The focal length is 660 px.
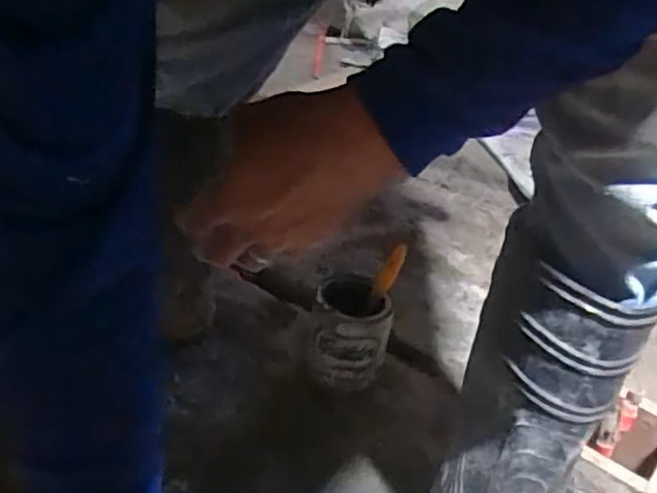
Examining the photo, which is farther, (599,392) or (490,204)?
(490,204)

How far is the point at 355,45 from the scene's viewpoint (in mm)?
2352

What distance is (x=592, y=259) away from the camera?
0.456 m

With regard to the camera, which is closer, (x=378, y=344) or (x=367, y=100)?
(x=367, y=100)

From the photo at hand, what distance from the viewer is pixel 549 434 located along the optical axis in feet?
1.586

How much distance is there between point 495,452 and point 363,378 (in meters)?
0.324

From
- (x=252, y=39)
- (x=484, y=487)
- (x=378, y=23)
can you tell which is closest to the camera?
(x=484, y=487)

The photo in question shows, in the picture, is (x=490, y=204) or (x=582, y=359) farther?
(x=490, y=204)

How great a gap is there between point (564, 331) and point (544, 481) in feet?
0.432

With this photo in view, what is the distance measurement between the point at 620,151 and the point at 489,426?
0.257 m

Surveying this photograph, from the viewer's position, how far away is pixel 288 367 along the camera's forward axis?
915mm

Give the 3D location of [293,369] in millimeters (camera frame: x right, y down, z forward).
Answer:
(-48, 171, 916)

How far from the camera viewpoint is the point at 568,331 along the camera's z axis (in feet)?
1.477

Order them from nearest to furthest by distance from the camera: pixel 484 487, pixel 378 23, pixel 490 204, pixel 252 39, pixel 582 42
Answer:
1. pixel 582 42
2. pixel 484 487
3. pixel 252 39
4. pixel 490 204
5. pixel 378 23

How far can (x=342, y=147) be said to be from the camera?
13.76 inches

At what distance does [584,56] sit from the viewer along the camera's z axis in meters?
0.345

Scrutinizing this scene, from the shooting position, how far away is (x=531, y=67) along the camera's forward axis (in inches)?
13.85

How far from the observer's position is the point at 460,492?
0.578 metres

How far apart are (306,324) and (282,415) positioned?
13.3 cm

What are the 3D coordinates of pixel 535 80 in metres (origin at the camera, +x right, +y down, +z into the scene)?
(0.110, -0.089, 0.352)

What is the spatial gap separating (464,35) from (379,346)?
1.749ft

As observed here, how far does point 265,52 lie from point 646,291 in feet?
1.418

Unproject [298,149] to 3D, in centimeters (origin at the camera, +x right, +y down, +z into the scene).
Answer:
(-1.6, -5.2, 35.6)
